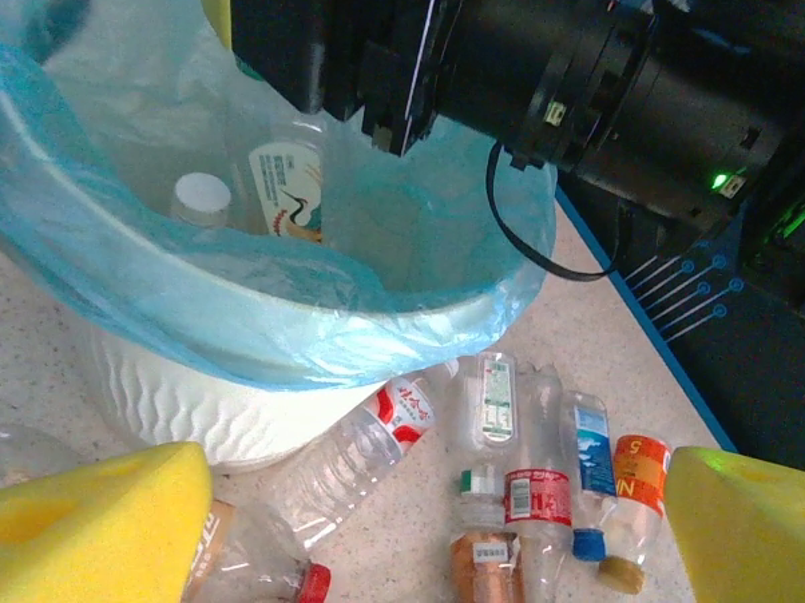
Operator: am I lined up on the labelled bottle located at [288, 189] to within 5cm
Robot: no
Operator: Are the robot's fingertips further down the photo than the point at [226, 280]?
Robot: Yes.
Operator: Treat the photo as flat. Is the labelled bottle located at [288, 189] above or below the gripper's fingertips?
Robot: Above.
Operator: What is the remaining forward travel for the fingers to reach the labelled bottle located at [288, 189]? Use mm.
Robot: Approx. 176mm.
